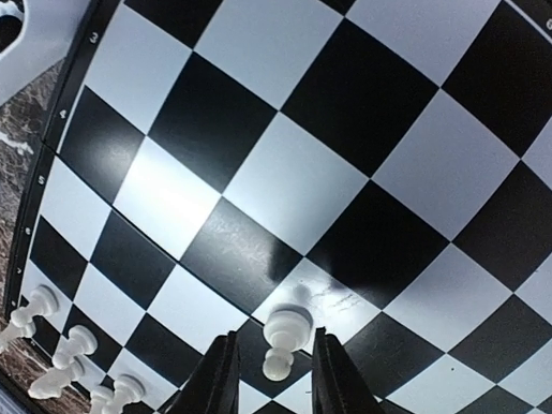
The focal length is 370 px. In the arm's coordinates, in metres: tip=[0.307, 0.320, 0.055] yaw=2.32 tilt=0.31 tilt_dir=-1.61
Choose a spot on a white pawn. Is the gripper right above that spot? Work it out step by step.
White pawn: at (282, 328)
Spot straight below the gripper: (291, 305)
Offset right in the image ≈ -0.003 m
Offset up in the image ≈ -0.009 m
Image right, in the arm's axes = (cos(yaw), sin(yaw)) = (cos(2.32), sin(2.32)) = (-0.681, 0.732)
Image up, in the arm's axes = (-sin(yaw), cos(yaw)) = (-0.732, -0.681)
Move = offset right × image right + offset up × image up = -0.003 × (-0.681, 0.732) + (-0.009) × (-0.732, -0.681) = (0.009, 0.004) m
New position = tip + move = (0.307, 0.320) + (0.009, 0.004) = (0.316, 0.324) m
Distance to move = √(0.009² + 0.004²) = 0.010 m
Lined up (within 0.02 m)? 0.010 < 0.02, so yes
